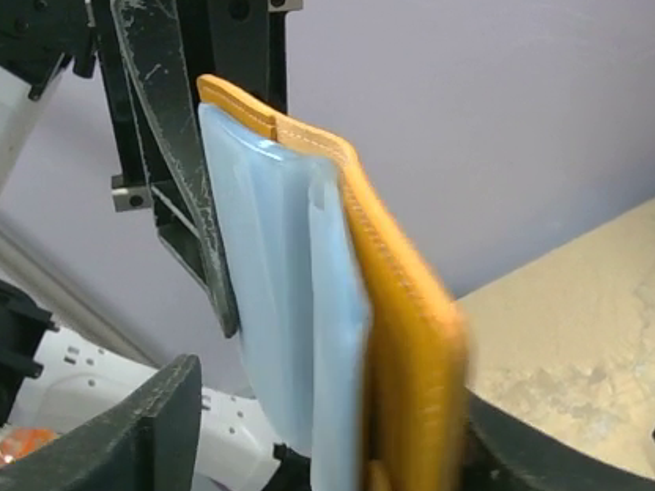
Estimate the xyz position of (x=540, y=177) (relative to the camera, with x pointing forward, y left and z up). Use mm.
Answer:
(680, -229, 72)

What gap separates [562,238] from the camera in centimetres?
71.9

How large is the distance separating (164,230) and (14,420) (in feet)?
0.775

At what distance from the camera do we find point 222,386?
0.851 meters

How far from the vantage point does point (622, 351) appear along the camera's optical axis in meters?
0.538

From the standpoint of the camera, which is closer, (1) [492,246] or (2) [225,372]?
(1) [492,246]

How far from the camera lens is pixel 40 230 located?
716mm

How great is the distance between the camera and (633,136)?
0.654 meters

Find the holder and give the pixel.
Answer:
[395,384]

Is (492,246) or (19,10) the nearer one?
(19,10)

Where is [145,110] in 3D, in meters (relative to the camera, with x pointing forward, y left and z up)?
(0.224, 0.065, 0.048)

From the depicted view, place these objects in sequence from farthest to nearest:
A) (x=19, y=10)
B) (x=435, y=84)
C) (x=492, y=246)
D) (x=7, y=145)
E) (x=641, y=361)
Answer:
(x=492, y=246) > (x=435, y=84) > (x=641, y=361) > (x=7, y=145) > (x=19, y=10)

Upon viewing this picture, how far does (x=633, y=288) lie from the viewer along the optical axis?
58.2cm

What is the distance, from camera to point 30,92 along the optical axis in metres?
0.308

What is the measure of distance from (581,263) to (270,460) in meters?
0.386

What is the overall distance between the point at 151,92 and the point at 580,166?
561 millimetres

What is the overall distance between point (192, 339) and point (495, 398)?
15.89 inches

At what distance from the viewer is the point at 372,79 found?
0.626 metres
